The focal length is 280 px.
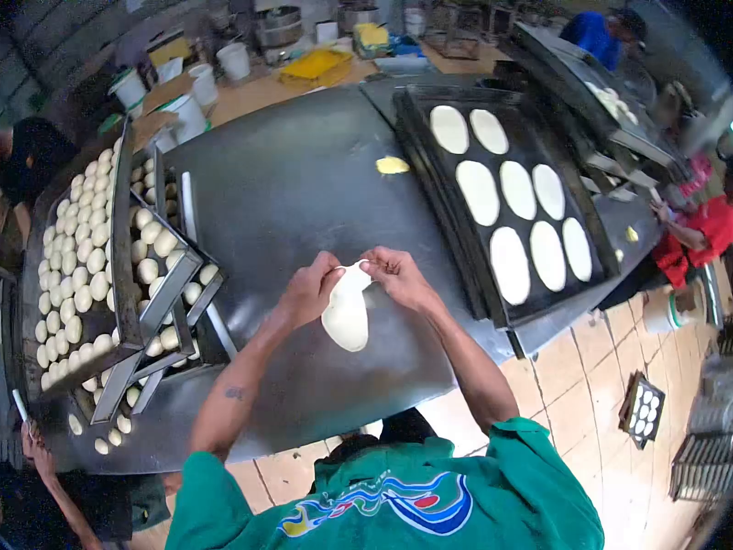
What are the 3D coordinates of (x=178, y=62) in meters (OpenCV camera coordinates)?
(-1.610, -1.931, 1.528)

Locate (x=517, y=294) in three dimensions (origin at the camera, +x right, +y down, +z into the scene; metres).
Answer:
(0.310, 0.037, 0.518)

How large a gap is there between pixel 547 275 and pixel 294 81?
2.30m

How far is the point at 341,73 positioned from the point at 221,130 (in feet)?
5.34

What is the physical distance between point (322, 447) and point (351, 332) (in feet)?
3.21

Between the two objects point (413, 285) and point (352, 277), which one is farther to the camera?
point (352, 277)

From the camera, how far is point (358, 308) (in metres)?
0.56

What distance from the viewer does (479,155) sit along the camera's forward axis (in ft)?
1.98

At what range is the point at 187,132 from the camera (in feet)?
3.76

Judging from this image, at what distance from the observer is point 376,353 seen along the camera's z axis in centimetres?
54.9

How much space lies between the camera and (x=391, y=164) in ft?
2.28

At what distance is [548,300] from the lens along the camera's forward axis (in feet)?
1.74

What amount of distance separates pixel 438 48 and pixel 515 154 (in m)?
2.55

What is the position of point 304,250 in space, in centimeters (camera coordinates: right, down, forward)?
(-13.9, -5.6, 62.8)

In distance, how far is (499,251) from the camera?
0.54 metres

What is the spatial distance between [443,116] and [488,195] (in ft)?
0.80

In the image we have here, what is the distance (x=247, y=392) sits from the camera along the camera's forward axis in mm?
341

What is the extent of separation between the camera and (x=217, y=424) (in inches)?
12.26

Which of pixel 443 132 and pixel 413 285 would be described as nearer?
pixel 413 285

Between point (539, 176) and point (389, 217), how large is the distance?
0.42 metres
